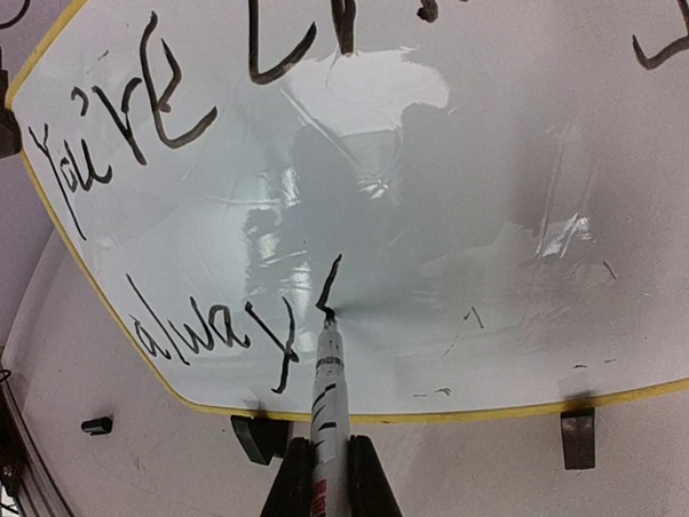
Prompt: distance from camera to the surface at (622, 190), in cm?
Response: Its depth is about 9.0 cm.

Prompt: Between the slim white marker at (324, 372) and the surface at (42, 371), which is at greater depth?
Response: My answer is the surface at (42, 371).

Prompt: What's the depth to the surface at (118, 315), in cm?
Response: Around 19.1 cm.

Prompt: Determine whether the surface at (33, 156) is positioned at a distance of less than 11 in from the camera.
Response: Yes.

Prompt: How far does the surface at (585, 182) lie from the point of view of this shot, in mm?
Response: The depth is 92 mm.

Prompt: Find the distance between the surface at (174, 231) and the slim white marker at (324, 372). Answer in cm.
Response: About 8.3 cm.

